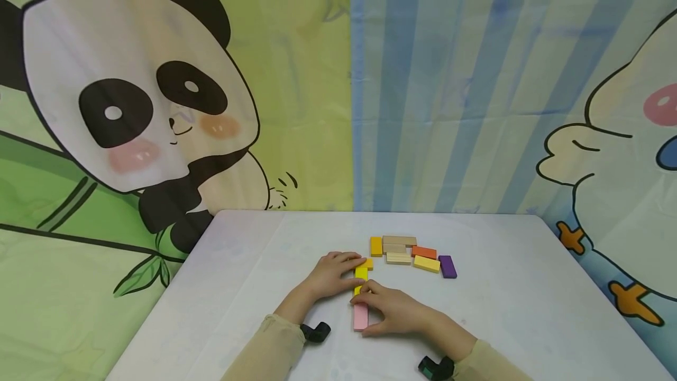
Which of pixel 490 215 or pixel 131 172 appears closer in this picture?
pixel 131 172

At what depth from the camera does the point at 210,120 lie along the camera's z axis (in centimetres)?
60.4

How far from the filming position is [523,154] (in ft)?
2.095

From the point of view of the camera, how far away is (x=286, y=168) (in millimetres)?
675

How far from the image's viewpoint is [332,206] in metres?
0.771

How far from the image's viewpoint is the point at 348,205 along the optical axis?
0.760 m

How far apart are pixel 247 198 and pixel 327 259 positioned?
0.344 metres

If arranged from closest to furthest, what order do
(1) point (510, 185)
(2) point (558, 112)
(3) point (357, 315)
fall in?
(3) point (357, 315), (2) point (558, 112), (1) point (510, 185)

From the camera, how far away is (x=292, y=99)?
1.785 feet

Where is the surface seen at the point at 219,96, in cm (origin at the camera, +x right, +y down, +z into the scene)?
(-27.4, -23.8, 56.1)

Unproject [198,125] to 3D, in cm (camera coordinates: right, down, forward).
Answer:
(-35.5, -18.2, 61.8)

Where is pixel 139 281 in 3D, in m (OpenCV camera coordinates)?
(-0.431, 0.214, 0.529)

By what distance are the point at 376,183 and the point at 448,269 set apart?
29.8 centimetres

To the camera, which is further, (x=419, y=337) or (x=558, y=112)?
(x=558, y=112)

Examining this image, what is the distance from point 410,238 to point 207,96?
63.8 cm

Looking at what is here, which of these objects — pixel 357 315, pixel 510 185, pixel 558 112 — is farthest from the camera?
pixel 510 185

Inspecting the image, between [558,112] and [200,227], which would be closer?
[558,112]

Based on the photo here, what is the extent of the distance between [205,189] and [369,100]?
566mm

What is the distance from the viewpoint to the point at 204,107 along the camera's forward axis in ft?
1.928

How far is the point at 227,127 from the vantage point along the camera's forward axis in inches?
24.00

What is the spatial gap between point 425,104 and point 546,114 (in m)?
0.295

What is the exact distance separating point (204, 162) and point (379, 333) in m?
0.630

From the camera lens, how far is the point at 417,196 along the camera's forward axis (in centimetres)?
72.5
